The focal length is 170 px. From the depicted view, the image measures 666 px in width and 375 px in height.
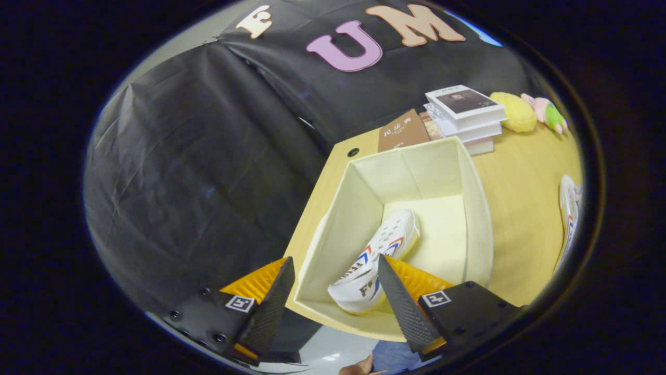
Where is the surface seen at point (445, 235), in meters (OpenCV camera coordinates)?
(0.190, 0.084, 0.250)

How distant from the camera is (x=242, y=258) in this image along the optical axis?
54.5 cm

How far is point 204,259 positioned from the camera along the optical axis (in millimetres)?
436

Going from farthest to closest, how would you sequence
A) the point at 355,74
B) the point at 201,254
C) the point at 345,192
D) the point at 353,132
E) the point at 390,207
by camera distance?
the point at 353,132 > the point at 355,74 > the point at 201,254 > the point at 390,207 > the point at 345,192

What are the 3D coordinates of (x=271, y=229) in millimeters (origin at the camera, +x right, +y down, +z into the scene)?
(-274, 172, 666)

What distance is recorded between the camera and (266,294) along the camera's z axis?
77 millimetres

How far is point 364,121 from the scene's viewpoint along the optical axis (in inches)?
32.52

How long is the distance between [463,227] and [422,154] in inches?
6.47

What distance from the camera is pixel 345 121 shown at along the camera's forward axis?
0.857 metres

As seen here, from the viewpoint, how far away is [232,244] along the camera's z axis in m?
0.533

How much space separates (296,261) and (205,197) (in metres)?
0.421

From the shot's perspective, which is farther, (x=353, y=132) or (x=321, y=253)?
(x=353, y=132)

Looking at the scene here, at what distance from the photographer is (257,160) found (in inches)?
25.90

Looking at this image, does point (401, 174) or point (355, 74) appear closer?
point (401, 174)

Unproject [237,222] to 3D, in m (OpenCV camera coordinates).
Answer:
(-0.381, 0.122, 0.566)

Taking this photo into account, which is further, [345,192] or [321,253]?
[345,192]

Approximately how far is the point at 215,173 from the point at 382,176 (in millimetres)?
597

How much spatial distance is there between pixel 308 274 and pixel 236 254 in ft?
1.703

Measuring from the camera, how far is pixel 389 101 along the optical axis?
2.259 feet

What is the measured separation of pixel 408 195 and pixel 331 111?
29.15 inches

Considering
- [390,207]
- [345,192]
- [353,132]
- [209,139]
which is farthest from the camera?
[353,132]

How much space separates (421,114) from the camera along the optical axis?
1.665 feet

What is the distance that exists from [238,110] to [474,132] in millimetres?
884
